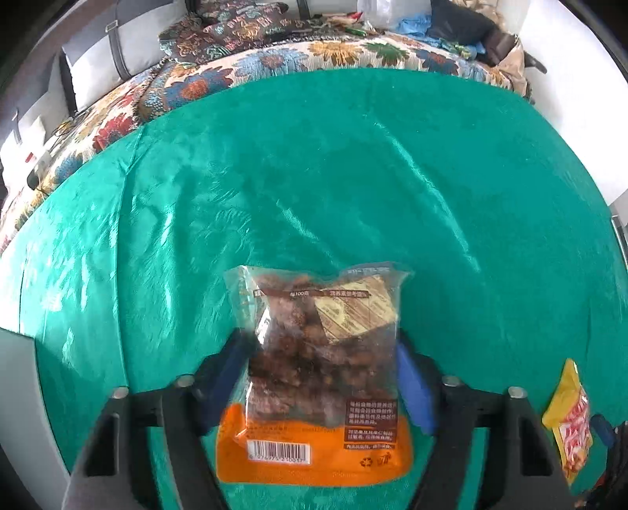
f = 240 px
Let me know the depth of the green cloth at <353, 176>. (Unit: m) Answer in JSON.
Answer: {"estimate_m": 0.159}
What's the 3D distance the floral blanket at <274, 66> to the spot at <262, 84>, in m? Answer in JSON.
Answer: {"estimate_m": 0.294}
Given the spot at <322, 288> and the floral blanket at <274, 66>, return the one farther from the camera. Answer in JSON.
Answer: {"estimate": "floral blanket at <274, 66>"}
